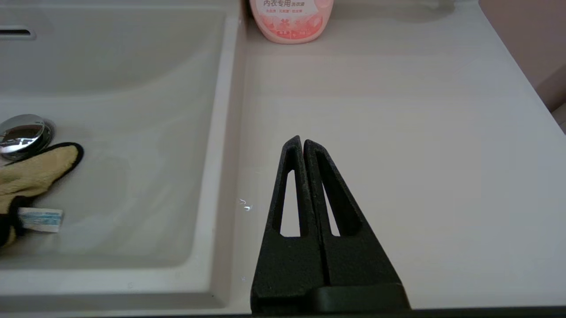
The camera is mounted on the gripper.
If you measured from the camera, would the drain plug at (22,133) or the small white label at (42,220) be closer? the small white label
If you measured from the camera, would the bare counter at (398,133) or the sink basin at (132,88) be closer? the bare counter
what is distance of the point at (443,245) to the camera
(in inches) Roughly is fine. about 10 in
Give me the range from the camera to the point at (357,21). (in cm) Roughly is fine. about 43 cm
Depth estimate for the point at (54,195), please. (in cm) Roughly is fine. about 34 cm
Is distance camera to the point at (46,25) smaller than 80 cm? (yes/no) yes
